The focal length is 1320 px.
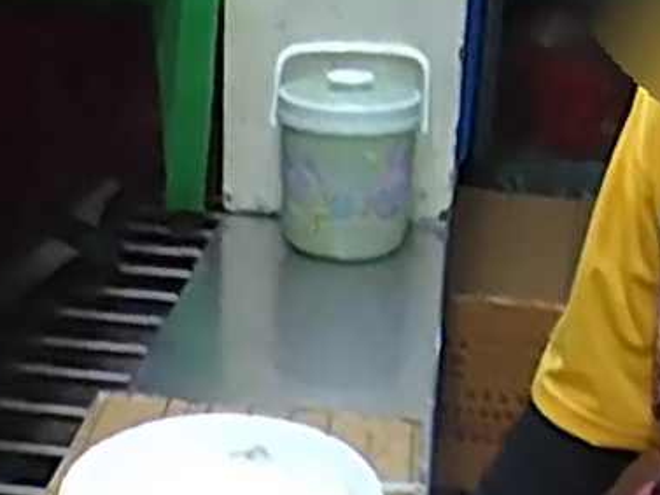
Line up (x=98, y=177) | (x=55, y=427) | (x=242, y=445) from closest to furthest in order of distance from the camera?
(x=242, y=445)
(x=55, y=427)
(x=98, y=177)

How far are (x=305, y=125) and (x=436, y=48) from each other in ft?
0.723

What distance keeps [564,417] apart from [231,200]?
68.5 cm

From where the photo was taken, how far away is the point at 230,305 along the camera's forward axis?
1.468 metres

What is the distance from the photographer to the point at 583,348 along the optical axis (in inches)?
33.88

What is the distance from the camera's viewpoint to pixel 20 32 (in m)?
1.362

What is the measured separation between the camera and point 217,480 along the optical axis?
816 mm

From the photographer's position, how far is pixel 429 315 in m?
1.384

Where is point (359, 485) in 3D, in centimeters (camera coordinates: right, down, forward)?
(1.8, 14.2, 78.0)

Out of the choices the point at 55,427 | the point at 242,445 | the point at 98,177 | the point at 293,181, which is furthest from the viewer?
the point at 98,177

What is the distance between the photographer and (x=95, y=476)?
0.825 meters

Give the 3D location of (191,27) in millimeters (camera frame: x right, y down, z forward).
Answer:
(-145, -230, 1391)

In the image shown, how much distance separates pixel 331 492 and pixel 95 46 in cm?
73.3

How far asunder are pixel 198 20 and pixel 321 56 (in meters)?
0.162

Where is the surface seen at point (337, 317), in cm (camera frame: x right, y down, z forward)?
(0.7, 7.4, 138.9)

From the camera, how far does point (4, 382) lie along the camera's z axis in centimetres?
113.0

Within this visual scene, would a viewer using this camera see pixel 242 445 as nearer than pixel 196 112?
Yes

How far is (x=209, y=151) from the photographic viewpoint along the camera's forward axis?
147.1cm

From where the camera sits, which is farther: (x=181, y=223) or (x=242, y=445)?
(x=181, y=223)

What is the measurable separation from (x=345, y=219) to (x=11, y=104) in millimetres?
392

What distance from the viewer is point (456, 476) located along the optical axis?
1730 mm

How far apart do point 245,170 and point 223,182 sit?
0.165ft
